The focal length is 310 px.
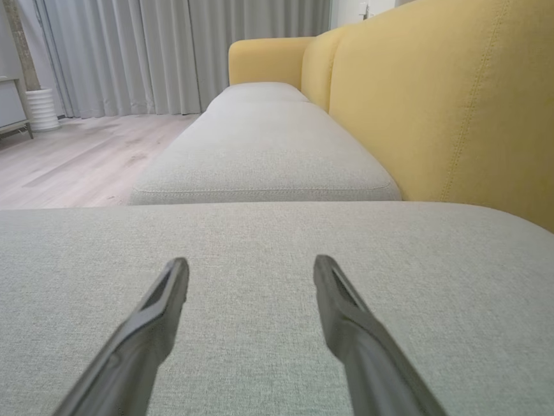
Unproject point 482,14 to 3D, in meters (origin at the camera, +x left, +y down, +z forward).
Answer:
(-0.303, -0.286, 0.512)

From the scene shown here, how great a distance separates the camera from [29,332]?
0.662 ft

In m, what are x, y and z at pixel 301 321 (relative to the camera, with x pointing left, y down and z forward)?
(-0.018, 0.084, 0.228)

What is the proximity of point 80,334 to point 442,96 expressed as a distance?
0.622 metres

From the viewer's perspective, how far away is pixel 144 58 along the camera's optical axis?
339.8 centimetres

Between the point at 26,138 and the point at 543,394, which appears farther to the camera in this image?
the point at 26,138

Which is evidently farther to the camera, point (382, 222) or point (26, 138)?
point (26, 138)

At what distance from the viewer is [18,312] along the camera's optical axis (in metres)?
0.219

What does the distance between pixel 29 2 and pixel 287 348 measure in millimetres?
4263

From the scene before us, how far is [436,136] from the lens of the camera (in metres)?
0.586

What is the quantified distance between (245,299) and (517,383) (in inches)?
7.36

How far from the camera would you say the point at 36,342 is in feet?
0.640

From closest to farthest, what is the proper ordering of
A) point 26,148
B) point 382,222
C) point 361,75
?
point 382,222
point 361,75
point 26,148

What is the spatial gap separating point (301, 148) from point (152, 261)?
514 millimetres

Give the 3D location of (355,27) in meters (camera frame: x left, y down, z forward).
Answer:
(-0.307, -0.715, 1.350)

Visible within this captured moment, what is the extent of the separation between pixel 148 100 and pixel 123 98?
28.8 centimetres

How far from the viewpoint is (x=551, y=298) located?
0.892ft

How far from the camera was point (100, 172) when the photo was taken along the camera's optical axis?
173.8 centimetres

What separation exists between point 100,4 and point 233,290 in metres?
4.031

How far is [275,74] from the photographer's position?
2.677m

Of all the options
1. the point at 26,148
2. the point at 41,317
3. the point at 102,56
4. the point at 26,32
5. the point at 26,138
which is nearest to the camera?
the point at 41,317

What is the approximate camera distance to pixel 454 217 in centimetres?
41.3

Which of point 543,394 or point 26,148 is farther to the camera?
point 26,148
